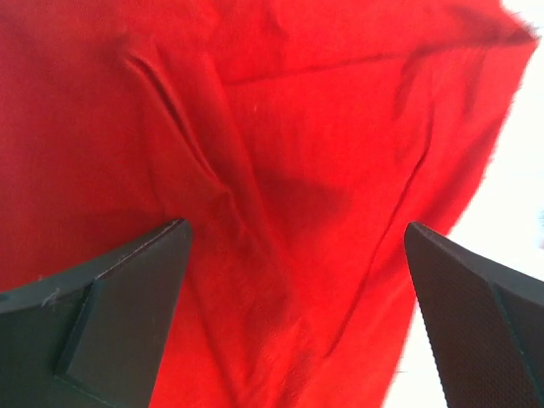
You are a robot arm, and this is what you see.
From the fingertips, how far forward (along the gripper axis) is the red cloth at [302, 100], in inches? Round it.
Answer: 2 inches.
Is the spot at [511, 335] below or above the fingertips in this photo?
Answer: Below.
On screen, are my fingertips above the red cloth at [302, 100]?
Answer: No.
